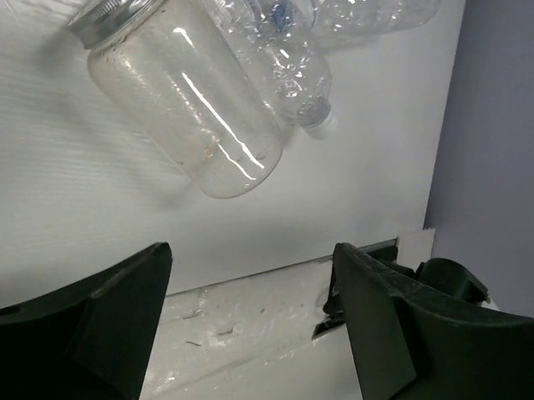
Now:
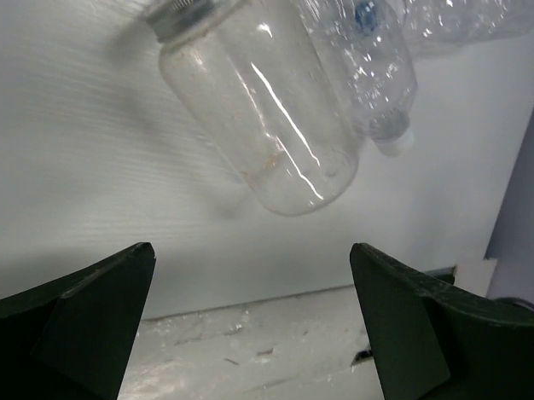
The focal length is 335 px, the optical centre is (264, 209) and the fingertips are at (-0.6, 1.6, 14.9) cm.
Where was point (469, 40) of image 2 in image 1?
[375, 32]
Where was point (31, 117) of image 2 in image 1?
out of view
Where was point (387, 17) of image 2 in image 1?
[294, 16]
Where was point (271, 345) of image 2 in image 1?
[231, 325]
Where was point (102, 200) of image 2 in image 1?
[48, 202]
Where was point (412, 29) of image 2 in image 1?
[326, 24]
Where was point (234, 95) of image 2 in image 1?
[164, 93]
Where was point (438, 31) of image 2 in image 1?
[346, 26]
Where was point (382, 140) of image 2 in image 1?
[309, 125]
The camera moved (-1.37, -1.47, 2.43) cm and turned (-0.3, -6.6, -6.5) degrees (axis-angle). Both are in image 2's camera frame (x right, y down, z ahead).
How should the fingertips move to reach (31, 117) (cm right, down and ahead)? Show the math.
Same point in image 1: out of view, so can't triangulate
Estimated depth ≈ 15.3 cm
Right of the camera ≈ -10.8 cm
Down from the camera ≈ -4.3 cm
Offset = (right, down, depth) - fingertips = (-10.8, -4.3, 15.3) - (-0.6, 1.6, 14.9) = (-10.2, -5.9, 0.4) cm
Would the fingertips close on that exact spot? no
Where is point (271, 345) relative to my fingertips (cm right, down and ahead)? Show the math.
Same point in image 1: (231, 325)
Lens distortion: small
With the camera's turn undone = (231, 325) rotated by (0.3, 6.6, 6.5) degrees = (257, 320)
Disparity in y = 320 - 345 = -25 px
Pixels from centre = 320 - 209 = 111 px
Depth = (focal length · move down - pixels from centre · move ahead) / disparity = (335 · (-1.47) - 111 · 2.43) / (-25) = (-492.45 - 269.73) / (-25) = -762.18 / (-25) = 30.5 cm
Right of the camera = (x - centre x) · depth / focal length = (271 - 264) · 30.5 / 335 = 0.6 cm
Down from the camera = (y - centre y) · depth / focal length = (345 - 209) · 30.5 / 335 = 12.4 cm
Offset = (right, down, depth) - fingertips = (0.6, 12.4, 30.5) - (-0.6, 1.6, 14.9) = (1.2, 10.8, 15.6) cm
Would the fingertips close on that exact spot? no
